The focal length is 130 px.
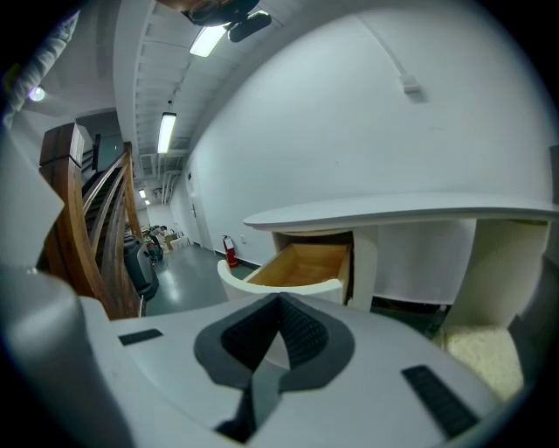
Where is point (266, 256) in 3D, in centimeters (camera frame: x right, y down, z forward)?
(-15.0, 33.5, 136.3)

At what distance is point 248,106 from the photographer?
39.61 inches

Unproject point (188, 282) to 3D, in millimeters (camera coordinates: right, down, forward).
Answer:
(-1375, 845, 1626)

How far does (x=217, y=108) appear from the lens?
1355 millimetres

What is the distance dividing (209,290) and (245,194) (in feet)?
4.005

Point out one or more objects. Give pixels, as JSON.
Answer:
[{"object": "drawer", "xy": [300, 266]}]

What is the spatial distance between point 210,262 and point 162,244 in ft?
13.218

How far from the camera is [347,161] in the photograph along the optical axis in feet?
2.183

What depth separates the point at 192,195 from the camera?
2.652m

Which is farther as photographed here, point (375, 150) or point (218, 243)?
point (218, 243)

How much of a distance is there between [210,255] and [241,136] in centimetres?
232.0

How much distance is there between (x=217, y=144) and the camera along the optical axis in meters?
1.505

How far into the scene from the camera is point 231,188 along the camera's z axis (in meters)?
1.498

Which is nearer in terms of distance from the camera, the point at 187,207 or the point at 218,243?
the point at 218,243

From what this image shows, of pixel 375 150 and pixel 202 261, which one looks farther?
pixel 202 261

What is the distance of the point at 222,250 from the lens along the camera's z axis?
2181 millimetres

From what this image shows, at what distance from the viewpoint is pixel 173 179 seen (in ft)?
11.424

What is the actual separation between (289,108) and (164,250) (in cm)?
576.8
